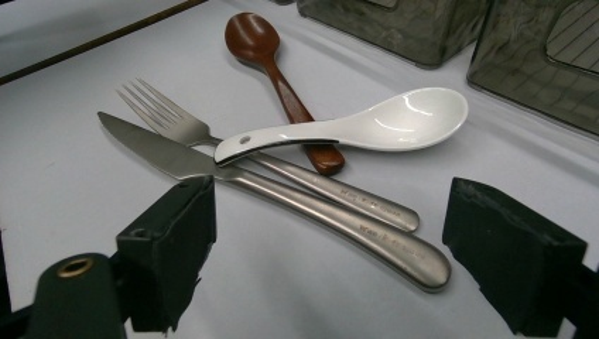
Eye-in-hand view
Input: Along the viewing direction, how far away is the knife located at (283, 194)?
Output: Approx. 15.1 cm.
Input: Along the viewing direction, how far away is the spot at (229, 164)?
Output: Approx. 16.7 cm.
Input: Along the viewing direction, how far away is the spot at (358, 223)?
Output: Approx. 13.6 cm.
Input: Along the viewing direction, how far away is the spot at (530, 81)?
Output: Approx. 16.4 cm.
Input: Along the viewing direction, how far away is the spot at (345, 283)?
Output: Approx. 12.3 cm.
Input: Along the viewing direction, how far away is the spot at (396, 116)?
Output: Approx. 16.7 cm.
